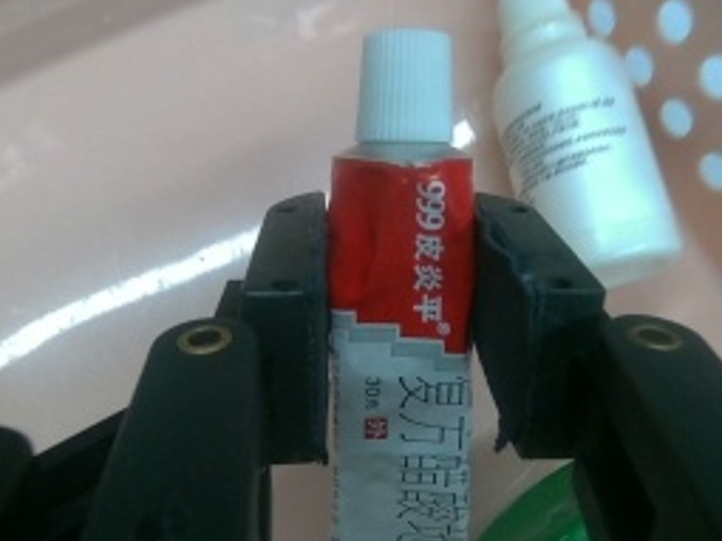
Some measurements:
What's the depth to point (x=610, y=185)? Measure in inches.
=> about 4.9 in
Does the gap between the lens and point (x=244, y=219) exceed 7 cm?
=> yes
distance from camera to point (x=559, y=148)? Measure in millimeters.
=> about 128 mm
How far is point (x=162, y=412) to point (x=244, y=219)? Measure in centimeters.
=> about 9.2 cm
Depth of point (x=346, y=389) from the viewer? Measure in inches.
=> about 3.9 in
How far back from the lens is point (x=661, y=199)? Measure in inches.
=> about 4.9 in
